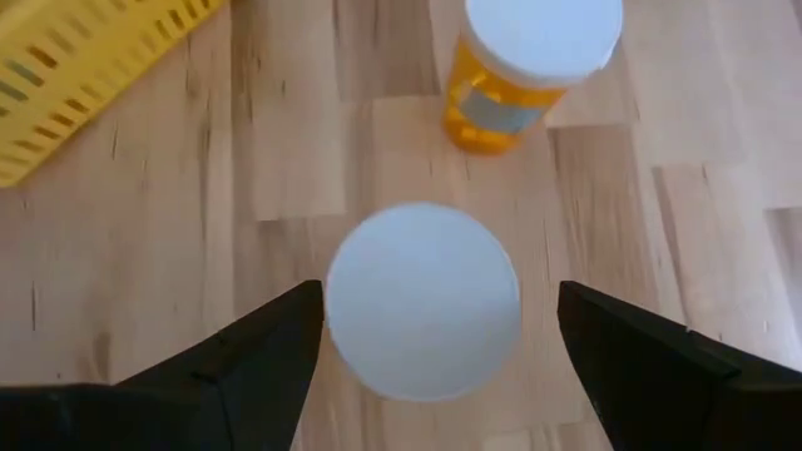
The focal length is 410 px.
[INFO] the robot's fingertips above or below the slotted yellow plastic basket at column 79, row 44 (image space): below
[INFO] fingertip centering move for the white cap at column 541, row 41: 0.024 m right / 0.064 m up
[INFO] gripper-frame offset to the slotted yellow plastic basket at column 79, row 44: 0.117 m left / 0.065 m up / 0.047 m forward
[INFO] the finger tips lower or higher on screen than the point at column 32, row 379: higher
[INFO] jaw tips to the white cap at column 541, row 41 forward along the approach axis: 0.022 m
